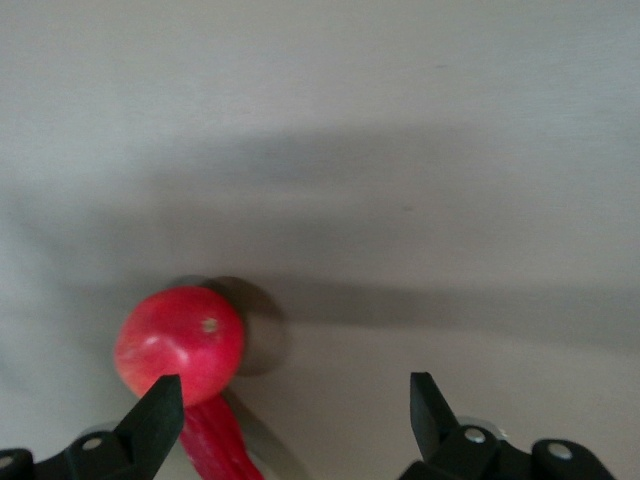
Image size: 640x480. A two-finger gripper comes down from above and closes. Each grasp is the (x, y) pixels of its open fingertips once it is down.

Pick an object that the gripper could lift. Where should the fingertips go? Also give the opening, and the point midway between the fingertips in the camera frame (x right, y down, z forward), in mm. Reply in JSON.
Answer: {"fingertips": [[146, 285], [231, 392]], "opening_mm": 90, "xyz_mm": [-88, 64, 254]}

